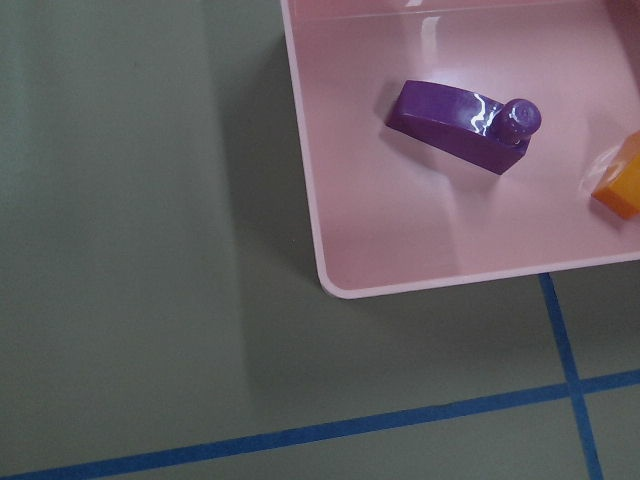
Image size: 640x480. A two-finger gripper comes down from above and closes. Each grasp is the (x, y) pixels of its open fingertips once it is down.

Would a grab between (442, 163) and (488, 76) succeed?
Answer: Yes

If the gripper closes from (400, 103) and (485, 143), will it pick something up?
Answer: No

